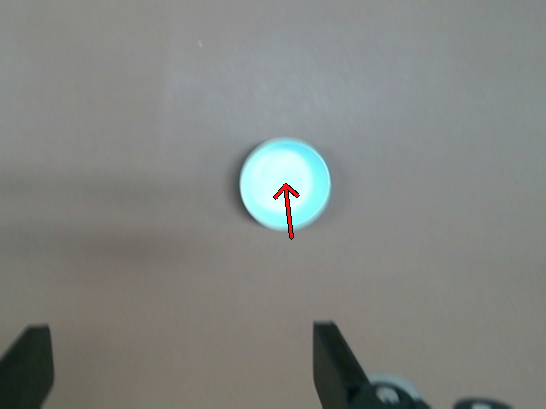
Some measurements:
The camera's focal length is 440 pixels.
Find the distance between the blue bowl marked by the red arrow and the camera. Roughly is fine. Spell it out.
twenty-four inches
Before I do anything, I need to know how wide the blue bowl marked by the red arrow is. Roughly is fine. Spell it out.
five inches
